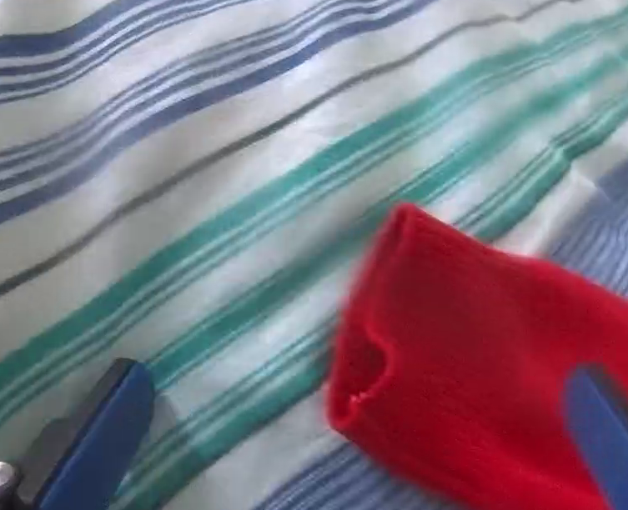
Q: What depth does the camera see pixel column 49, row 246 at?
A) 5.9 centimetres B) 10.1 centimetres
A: B
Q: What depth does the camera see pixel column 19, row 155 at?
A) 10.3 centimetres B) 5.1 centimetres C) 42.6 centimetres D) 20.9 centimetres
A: A
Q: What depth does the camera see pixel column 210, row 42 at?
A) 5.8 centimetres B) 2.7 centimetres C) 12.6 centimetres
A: C
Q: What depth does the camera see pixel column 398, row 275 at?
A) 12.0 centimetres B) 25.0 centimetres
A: A
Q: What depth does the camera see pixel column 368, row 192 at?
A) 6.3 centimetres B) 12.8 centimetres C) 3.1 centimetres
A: B
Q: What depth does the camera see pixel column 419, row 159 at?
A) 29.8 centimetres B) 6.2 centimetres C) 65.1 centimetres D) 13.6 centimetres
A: D
